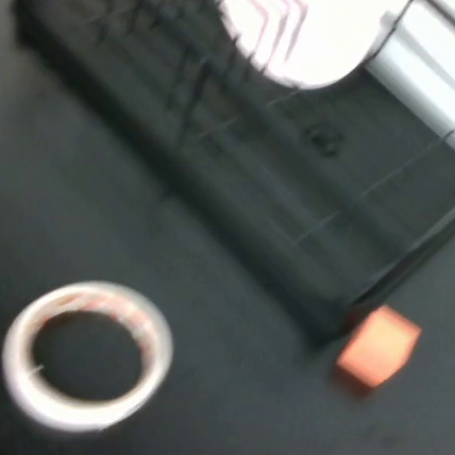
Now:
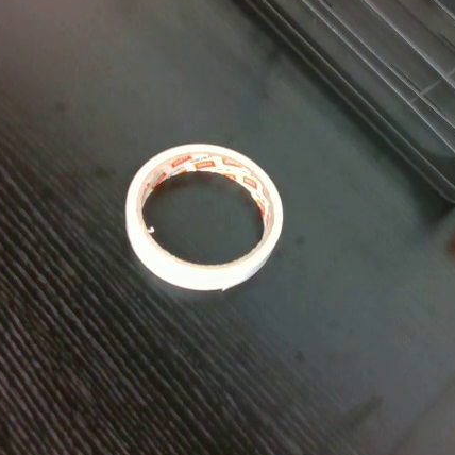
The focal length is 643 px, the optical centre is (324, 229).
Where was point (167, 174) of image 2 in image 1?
[54, 313]
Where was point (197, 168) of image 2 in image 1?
[81, 308]
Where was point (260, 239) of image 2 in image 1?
[142, 377]
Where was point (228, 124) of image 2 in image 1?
[118, 262]
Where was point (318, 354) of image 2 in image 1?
out of view
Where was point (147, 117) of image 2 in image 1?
[38, 255]
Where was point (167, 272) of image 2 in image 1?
[46, 413]
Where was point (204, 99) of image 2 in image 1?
[97, 238]
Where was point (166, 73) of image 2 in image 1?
[61, 213]
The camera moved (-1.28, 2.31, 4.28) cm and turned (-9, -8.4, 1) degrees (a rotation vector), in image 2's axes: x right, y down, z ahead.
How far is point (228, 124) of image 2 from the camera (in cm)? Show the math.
In image 1: (118, 262)
Lens distortion: small
With the camera's turn undone = (118, 262) rotated by (9, 8.4, -1) degrees = (217, 164)
Parallax in y = 164 − 124 = 40 px
Pixels from centre = 164 − 229 = -65 px
Depth = (focal length × move down − pixels from centre × move ahead) / parallax = (643 × 2.31 − (-65) × 4.28) / 40 = (1485.33 − (-278.2)) / 40 = 1763.53 / 40 = 44.1 cm
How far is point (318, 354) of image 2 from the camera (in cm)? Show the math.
In image 1: out of view, so can't triangulate
Depth by eye ≈ 39.1 cm
